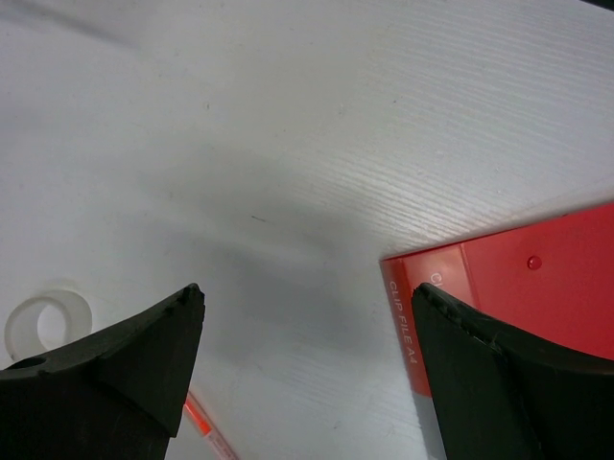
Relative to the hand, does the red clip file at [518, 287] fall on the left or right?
The red clip file at [518, 287]? right.
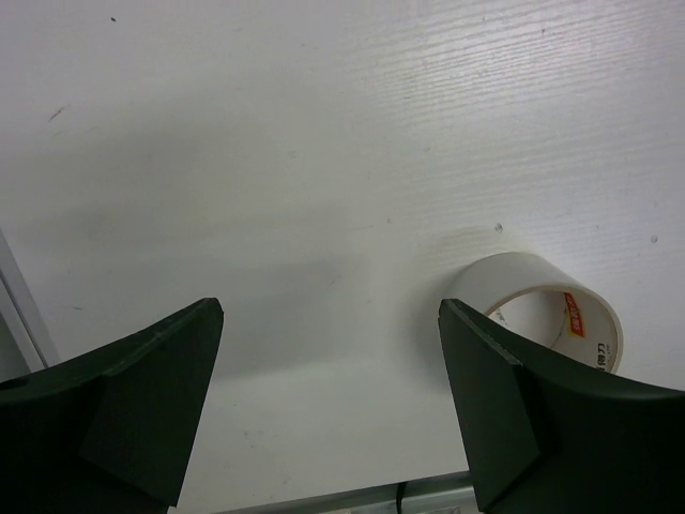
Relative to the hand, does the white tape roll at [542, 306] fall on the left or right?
The white tape roll at [542, 306]? right.
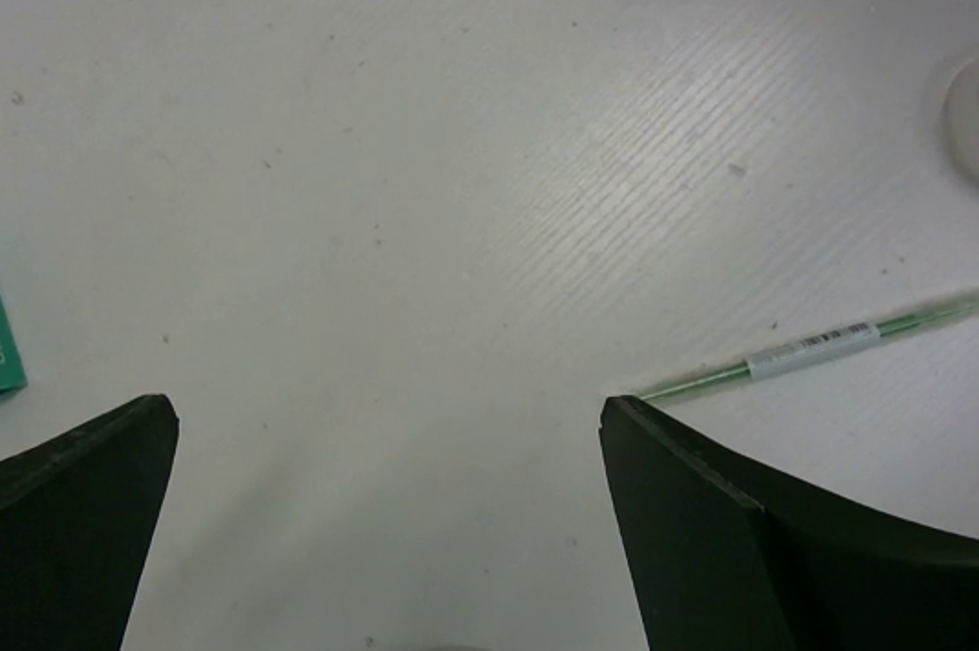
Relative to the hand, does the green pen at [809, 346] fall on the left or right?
The green pen at [809, 346]? right.
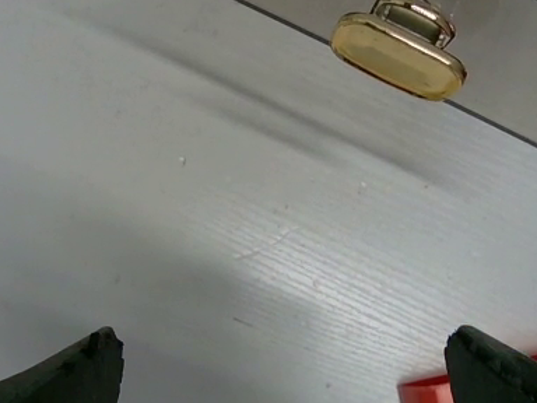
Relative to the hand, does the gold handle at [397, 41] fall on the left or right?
The gold handle at [397, 41]? right.
